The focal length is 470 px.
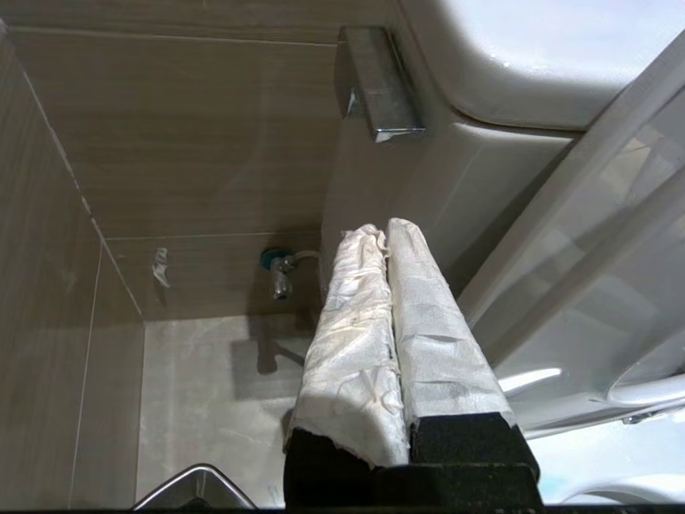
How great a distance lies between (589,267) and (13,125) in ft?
1.46

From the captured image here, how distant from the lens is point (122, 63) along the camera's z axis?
42.8 cm

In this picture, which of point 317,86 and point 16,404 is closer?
point 16,404

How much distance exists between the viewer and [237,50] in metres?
0.44

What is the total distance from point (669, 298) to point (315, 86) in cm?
38.5

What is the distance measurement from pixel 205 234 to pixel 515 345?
0.53 metres

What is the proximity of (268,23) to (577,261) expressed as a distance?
0.35 meters

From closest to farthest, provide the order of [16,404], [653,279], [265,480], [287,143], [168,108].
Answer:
[653,279] → [16,404] → [168,108] → [287,143] → [265,480]

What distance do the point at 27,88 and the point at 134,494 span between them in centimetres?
61.1

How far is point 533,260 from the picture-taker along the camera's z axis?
20.4 cm

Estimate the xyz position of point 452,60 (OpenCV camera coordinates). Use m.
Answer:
(0.046, -0.083, 0.196)

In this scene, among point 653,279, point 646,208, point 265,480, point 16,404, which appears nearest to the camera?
point 646,208

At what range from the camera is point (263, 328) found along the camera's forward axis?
911 millimetres

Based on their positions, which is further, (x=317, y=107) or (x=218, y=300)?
(x=218, y=300)

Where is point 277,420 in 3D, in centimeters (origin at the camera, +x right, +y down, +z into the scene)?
(-11.6, 28.9, 81.8)

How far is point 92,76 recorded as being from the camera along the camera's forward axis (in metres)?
0.43

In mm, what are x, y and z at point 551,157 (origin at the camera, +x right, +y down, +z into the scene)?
(98, -47, 220)

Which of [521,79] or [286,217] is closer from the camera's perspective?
[521,79]

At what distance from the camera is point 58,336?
46.6cm

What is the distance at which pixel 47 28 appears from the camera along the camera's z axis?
15.29 inches

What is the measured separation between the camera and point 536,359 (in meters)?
0.24

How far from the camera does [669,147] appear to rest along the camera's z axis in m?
0.16

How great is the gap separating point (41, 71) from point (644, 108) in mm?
473
